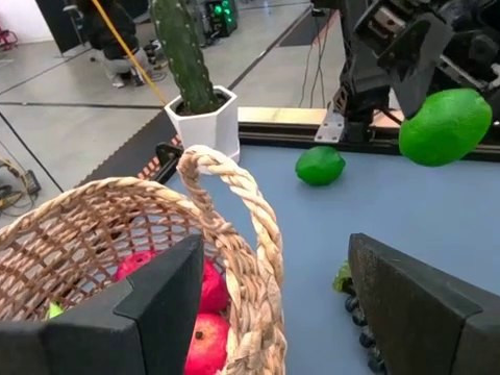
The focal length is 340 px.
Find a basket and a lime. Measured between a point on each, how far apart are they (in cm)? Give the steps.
Basket: pixel (19, 271), depth ~ 34.3 cm
Lime: pixel (443, 133), depth ~ 23.7 cm
Offset across the image ~ 39.2 cm
Depth offset = 34.3 - 23.7 = 10.6 cm
Distance = sqrt(offset across the image**2 + depth offset**2) = sqrt(39.2**2 + 10.6**2) = 40.6 cm
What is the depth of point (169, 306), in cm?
7.1
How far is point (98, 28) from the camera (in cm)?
363.5
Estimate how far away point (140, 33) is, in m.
4.68
